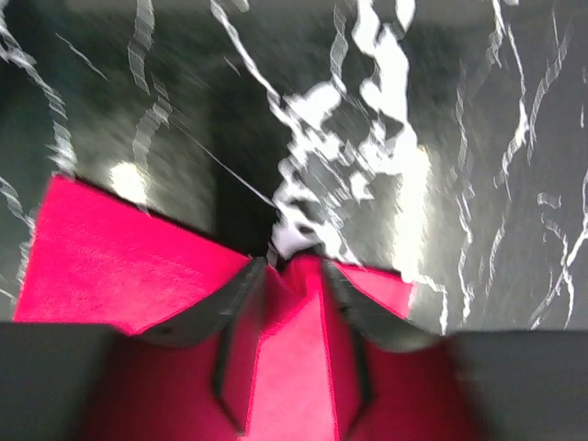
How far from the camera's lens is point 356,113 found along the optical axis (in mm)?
138

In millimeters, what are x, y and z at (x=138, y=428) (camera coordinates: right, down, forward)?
(-18, 24, 41)

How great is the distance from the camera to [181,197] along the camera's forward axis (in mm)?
136

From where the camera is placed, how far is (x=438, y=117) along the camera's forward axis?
14.4 cm

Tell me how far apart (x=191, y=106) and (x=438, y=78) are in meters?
0.10

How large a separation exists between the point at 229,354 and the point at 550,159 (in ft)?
0.55

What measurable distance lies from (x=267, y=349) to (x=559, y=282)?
0.16m

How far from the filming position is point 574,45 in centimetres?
14.5

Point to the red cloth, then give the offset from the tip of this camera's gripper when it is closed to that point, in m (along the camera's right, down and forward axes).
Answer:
(294, 368), offset (0.001, 0.049, 0.019)

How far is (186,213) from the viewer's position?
5.47 inches

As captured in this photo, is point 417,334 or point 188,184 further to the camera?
point 188,184

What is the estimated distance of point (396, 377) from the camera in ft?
0.15

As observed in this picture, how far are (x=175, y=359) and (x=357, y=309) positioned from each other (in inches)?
2.24

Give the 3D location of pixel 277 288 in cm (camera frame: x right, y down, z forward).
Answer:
(-0.8, 2.8, 15.2)

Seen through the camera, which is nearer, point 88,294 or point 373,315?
point 373,315

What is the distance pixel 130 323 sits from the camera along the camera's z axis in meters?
0.15

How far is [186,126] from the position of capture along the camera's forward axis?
128 millimetres

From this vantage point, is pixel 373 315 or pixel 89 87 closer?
pixel 373 315
